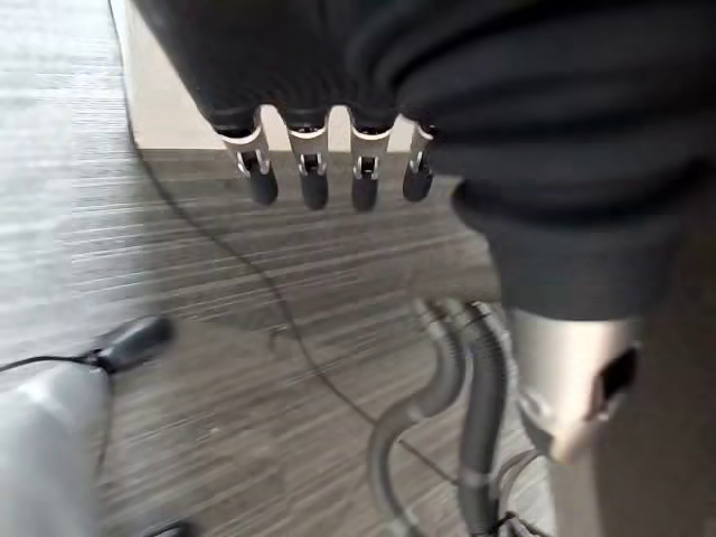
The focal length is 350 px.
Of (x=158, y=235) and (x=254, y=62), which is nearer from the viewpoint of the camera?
(x=254, y=62)

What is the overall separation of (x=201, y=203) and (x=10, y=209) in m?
0.25

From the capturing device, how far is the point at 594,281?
0.234 ft

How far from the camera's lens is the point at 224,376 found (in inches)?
24.25

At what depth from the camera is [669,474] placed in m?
0.12

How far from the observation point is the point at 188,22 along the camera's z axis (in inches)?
2.36

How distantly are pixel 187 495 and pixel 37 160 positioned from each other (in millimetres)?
566

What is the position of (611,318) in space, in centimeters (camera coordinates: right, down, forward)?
(5.6, 0.7, 8.0)

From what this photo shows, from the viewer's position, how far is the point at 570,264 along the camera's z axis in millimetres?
68

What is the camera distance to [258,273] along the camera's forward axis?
65.5 cm

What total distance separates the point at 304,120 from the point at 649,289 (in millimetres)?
117

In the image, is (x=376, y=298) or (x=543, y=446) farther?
(x=376, y=298)

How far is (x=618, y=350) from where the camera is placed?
0.09 metres

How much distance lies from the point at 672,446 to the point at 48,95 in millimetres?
777

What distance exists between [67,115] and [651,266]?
2.399 ft

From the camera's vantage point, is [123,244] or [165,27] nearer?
[165,27]

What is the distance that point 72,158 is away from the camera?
0.53m

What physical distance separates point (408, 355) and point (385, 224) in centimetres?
30.8

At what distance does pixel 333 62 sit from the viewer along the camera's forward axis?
6.4cm

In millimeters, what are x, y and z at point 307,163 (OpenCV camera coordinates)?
(-28, -60, 168)

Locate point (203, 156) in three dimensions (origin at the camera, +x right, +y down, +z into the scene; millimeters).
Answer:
(-285, -233, 617)

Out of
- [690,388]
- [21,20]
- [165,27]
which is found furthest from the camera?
[21,20]

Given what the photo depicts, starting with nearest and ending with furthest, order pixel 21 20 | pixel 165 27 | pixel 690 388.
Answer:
1. pixel 165 27
2. pixel 690 388
3. pixel 21 20
